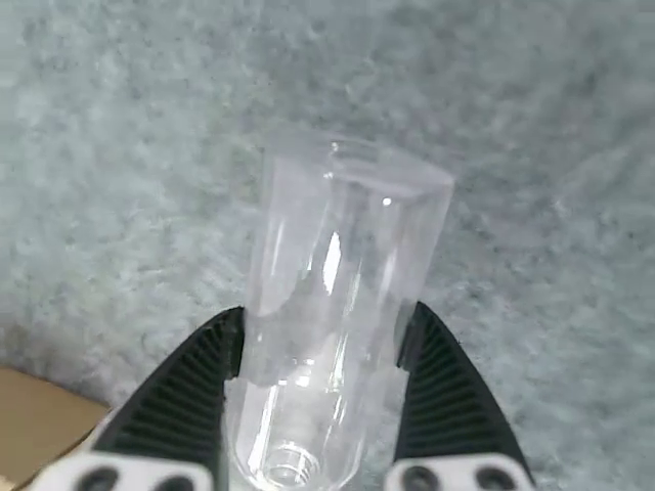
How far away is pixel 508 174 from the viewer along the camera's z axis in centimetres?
13.8

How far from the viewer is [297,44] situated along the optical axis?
0.15 meters

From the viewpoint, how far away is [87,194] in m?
0.19

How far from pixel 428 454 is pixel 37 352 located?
21.5cm

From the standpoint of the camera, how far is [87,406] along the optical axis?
218 mm

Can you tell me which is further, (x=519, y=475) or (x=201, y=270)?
(x=201, y=270)

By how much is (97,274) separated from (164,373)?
0.398ft

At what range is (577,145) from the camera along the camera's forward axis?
13.0cm

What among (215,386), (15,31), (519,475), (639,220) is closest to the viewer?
(519,475)

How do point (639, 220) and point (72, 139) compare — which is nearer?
point (639, 220)

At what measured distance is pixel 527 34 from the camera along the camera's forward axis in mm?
127

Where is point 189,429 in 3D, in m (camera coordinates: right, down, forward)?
(-0.027, 0.034, 0.087)

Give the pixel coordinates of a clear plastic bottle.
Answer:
(338, 266)

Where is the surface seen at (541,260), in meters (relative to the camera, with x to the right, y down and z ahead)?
(0.063, 0.004, 0.141)

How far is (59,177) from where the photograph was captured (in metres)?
0.19

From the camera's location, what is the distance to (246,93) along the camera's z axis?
0.16m

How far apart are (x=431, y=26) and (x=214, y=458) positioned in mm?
124

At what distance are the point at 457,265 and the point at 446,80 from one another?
57 millimetres
